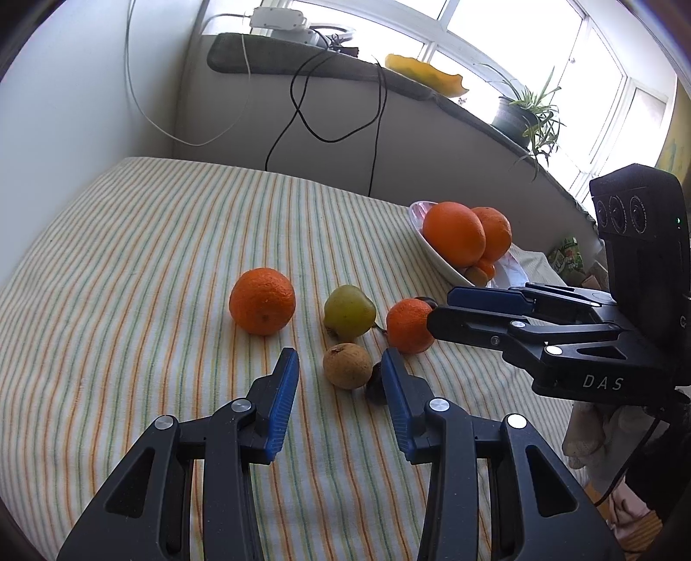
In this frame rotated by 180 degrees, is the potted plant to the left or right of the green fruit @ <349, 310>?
left
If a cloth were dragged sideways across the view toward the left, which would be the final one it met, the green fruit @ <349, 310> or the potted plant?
the green fruit
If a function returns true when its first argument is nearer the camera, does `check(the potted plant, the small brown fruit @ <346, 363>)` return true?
no
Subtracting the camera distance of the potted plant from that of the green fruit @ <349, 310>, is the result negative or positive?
negative
